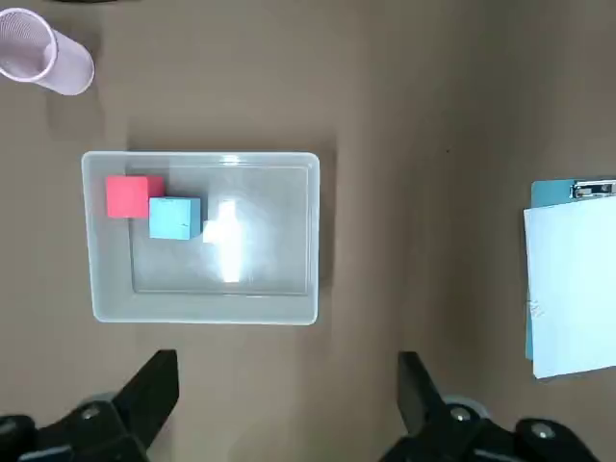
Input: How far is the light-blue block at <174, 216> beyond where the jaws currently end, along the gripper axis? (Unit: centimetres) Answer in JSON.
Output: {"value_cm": 39.7}
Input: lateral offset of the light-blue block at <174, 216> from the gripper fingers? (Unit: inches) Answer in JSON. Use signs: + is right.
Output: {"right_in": -7.8}
